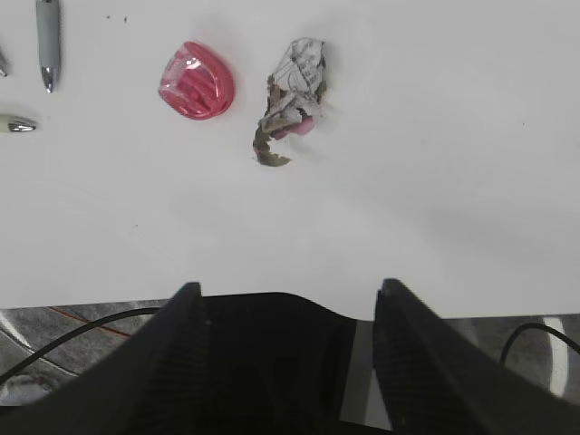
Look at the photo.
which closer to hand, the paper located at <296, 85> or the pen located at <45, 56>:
The paper
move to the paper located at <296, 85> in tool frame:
Right 0.008 m, up 0.029 m, forward 0.151 m
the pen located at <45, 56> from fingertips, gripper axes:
Left 0.146 m, up 0.039 m, forward 0.195 m
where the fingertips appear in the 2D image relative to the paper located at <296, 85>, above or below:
Below
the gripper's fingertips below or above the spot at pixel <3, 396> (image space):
Above
